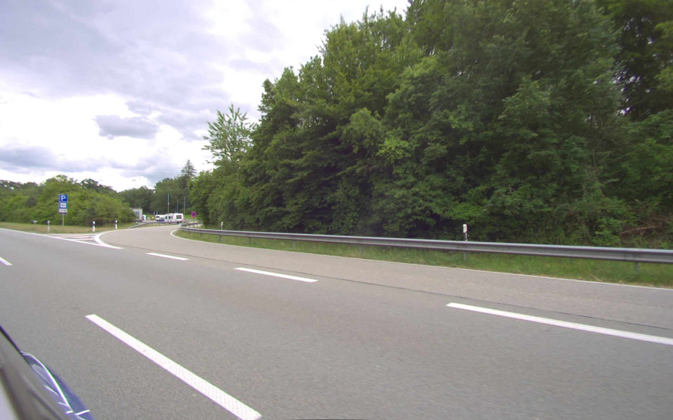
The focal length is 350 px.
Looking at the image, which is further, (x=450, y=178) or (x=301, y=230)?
(x=301, y=230)

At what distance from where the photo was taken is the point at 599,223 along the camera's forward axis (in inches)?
473

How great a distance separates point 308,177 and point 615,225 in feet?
42.5

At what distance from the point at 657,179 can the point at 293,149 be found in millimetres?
14863

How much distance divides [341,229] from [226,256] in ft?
24.3

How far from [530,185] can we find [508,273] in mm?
4596

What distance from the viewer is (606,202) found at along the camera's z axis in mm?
11554

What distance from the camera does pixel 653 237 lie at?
11.1 meters

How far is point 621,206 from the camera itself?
11643mm

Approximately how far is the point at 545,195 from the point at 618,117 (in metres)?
3.66

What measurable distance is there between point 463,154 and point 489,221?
2.87 meters

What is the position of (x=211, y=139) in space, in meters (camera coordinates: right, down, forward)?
(-11.28, -6.33, 32.85)

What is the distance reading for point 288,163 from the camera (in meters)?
18.4

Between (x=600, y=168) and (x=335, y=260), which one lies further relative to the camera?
(x=600, y=168)

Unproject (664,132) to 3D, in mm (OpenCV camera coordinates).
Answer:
(10719, -2398, 11252)

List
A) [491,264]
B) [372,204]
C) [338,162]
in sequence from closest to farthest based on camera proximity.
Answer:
[491,264]
[372,204]
[338,162]

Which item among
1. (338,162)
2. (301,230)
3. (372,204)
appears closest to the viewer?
(372,204)

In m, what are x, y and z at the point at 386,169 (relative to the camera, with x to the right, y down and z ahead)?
(2.49, -1.74, 15.95)

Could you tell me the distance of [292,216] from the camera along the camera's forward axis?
2036 centimetres

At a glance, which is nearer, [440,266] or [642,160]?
[440,266]

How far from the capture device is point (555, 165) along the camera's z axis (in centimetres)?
1322

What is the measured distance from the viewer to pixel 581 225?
11.8 m

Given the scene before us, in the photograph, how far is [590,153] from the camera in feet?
39.4
